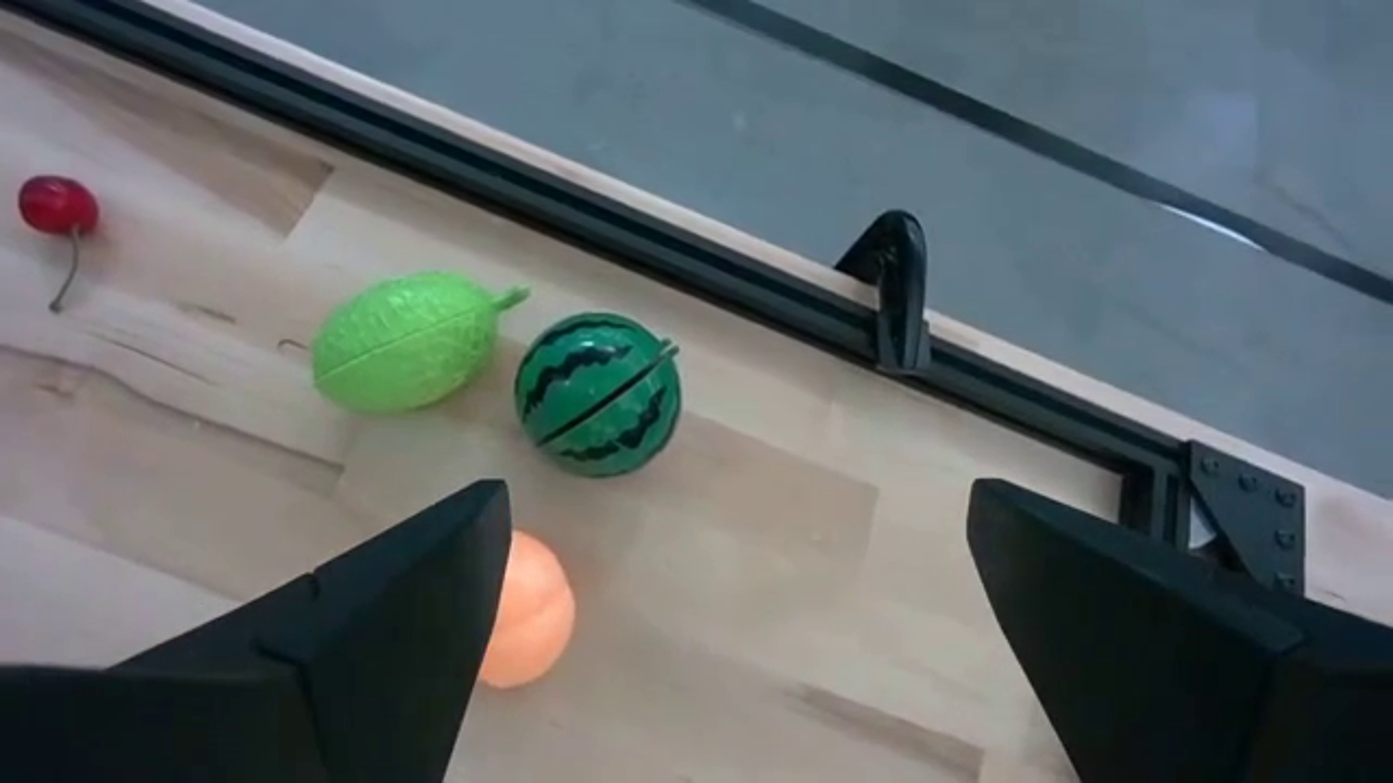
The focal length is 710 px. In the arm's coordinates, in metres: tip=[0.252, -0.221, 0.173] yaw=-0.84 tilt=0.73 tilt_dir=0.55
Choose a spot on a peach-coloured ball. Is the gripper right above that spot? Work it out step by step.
Peach-coloured ball: pixel (534, 623)
Spot straight below the gripper: (645, 595)
Offset right in the image: about -0.040 m
Offset up in the image: about -0.012 m
Image right, in the arm's axes = (cos(yaw), sin(yaw)) = (cos(-0.84), sin(-0.84)) = (0.667, -0.745)
Image up, in the arm's axes = (-sin(yaw), cos(yaw)) = (0.745, 0.667)
Move = offset right * image right + offset up * image up = -0.040 * (0.667, -0.745) + (-0.012) * (0.745, 0.667) = (-0.036, 0.022) m
Goal = tip + move = (0.252, -0.221) + (-0.036, 0.022) = (0.216, -0.199) m
Distance to move = sqrt((-0.036)^2 + 0.022^2) = 0.042 m
Lined up (within 0.02 m)? 0.042 >= 0.02, so no
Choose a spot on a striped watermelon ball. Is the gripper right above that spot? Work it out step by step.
Striped watermelon ball: pixel (597, 388)
Spot straight below the gripper: (645, 595)
Offset right in the image: about -0.024 m
Offset up in the image: about 0.065 m
Image right, in the arm's axes = (cos(yaw), sin(yaw)) = (cos(-0.84), sin(-0.84)) = (0.667, -0.745)
Image up, in the arm's axes = (-sin(yaw), cos(yaw)) = (0.745, 0.667)
Move = offset right * image right + offset up * image up = -0.024 * (0.667, -0.745) + 0.065 * (0.745, 0.667) = (0.032, 0.061) m
Goal = tip + move = (0.252, -0.221) + (0.032, 0.061) = (0.284, -0.160) m
Distance to move = sqrt(0.032^2 + 0.061^2) = 0.069 m
Lined up (within 0.02 m)? 0.069 >= 0.02, so no
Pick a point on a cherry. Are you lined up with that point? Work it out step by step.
Cherry: pixel (59, 209)
Spot straight below the gripper: (645, 595)
Offset right in the image: about -0.231 m
Offset up in the image: about 0.136 m
Image right, in the arm's axes = (cos(yaw), sin(yaw)) = (cos(-0.84), sin(-0.84)) = (0.667, -0.745)
Image up, in the arm's axes = (-sin(yaw), cos(yaw)) = (0.745, 0.667)
Move = offset right * image right + offset up * image up = -0.231 * (0.667, -0.745) + 0.136 * (0.745, 0.667) = (-0.053, 0.263) m
Goal = tip + move = (0.252, -0.221) + (-0.053, 0.263) = (0.199, 0.042) m
Distance to move = sqrt((-0.053)^2 + 0.263^2) = 0.268 m
Lined up (within 0.02 m)? 0.268 >= 0.02, so no
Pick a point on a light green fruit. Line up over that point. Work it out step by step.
Light green fruit: pixel (403, 344)
Spot straight below the gripper: (645, 595)
Offset right in the image: about -0.093 m
Offset up in the image: about 0.081 m
Image right, in the arm's axes = (cos(yaw), sin(yaw)) = (cos(-0.84), sin(-0.84)) = (0.667, -0.745)
Image up, in the arm's axes = (-sin(yaw), cos(yaw)) = (0.745, 0.667)
Move = offset right * image right + offset up * image up = -0.093 * (0.667, -0.745) + 0.081 * (0.745, 0.667) = (-0.002, 0.123) m
Goal = tip + move = (0.252, -0.221) + (-0.002, 0.123) = (0.250, -0.098) m
Distance to move = sqrt((-0.002)^2 + 0.123^2) = 0.123 m
Already lined up (within 0.02 m)? 0.123 >= 0.02, so no
